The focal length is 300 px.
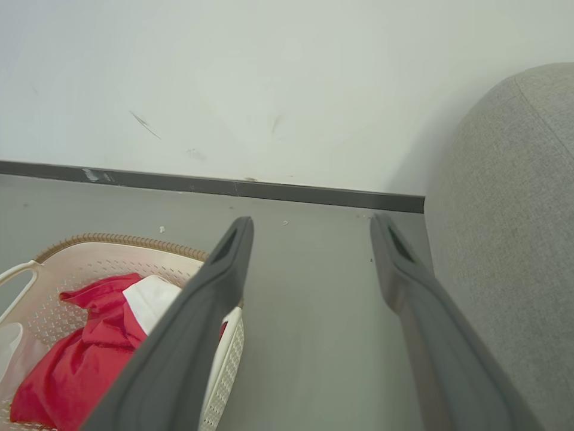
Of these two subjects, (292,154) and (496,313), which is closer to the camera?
(496,313)

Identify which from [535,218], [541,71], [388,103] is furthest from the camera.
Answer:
[388,103]

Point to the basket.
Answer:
(3, 282)

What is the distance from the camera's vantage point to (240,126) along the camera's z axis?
0.505 m

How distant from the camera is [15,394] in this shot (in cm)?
31.7

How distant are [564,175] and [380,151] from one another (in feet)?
1.012

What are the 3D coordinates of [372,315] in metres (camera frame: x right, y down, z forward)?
(0.136, 0.157, 0.459)

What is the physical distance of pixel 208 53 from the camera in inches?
16.48

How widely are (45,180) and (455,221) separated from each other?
86.7cm

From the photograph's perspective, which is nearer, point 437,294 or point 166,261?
point 437,294

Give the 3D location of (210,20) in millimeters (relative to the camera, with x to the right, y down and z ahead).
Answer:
(-100, -256, 383)

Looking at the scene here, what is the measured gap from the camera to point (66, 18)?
0.418 m

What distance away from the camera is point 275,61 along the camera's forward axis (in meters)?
0.408

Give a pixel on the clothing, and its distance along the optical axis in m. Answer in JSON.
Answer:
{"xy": [86, 354], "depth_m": 0.349}

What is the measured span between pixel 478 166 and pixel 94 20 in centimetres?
53.4

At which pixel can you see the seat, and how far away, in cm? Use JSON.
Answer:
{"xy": [558, 239], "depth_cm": 18.1}

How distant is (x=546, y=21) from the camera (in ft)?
0.994

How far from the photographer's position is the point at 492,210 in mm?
248

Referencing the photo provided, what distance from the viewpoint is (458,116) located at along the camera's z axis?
16.19 inches

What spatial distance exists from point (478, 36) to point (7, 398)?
68.0cm
